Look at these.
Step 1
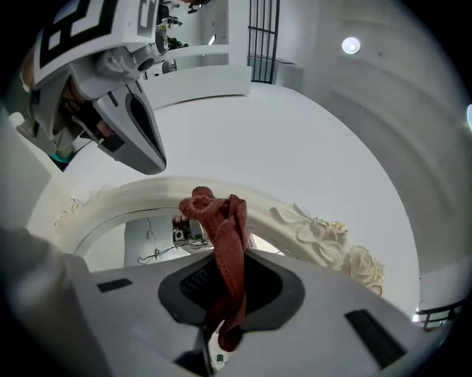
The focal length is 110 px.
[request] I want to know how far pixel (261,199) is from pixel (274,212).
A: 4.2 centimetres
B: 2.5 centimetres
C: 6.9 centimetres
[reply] B: 2.5 centimetres
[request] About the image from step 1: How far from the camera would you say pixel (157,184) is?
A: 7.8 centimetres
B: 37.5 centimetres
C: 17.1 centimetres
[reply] C: 17.1 centimetres
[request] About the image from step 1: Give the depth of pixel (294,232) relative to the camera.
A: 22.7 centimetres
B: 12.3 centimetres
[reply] B: 12.3 centimetres
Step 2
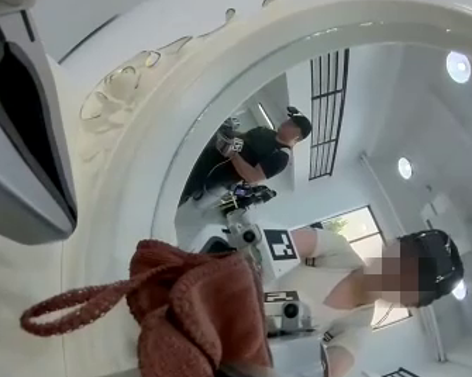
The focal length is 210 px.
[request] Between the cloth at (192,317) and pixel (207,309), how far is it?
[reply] 1.1 centimetres
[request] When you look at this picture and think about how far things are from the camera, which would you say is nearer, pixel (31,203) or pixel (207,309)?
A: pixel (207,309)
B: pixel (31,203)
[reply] B: pixel (31,203)
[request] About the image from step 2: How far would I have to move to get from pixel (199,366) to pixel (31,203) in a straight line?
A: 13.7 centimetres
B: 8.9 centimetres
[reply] B: 8.9 centimetres
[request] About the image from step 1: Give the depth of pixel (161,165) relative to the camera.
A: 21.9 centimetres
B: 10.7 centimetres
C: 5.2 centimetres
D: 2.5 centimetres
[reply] B: 10.7 centimetres
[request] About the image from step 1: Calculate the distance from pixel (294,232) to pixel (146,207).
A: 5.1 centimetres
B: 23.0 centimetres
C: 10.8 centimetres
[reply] B: 23.0 centimetres
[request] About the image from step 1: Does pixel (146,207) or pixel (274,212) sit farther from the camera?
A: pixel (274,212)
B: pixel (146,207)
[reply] B: pixel (146,207)
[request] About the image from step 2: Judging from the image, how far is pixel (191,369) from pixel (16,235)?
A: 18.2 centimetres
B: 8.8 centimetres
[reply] B: 8.8 centimetres
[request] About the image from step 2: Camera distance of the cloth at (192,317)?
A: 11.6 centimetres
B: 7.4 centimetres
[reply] B: 7.4 centimetres
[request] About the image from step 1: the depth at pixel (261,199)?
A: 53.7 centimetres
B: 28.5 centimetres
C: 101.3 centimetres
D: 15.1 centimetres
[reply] D: 15.1 centimetres
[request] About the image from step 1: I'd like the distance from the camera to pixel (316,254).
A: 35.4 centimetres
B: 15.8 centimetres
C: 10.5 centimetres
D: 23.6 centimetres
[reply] C: 10.5 centimetres
